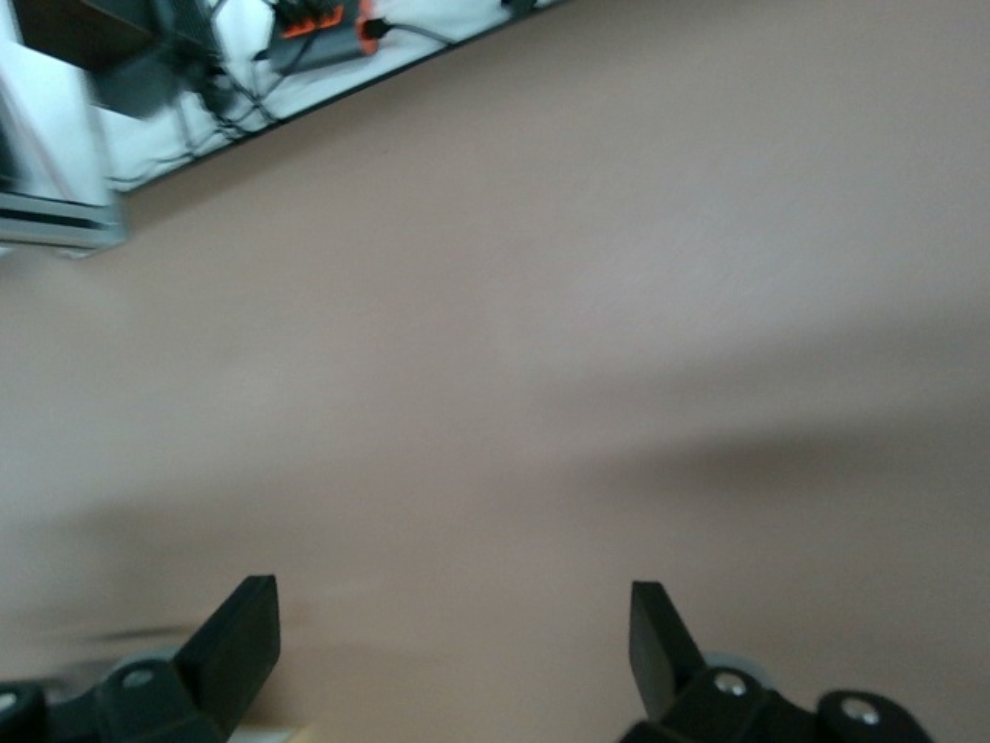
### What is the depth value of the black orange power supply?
About 49.9 centimetres from the camera.

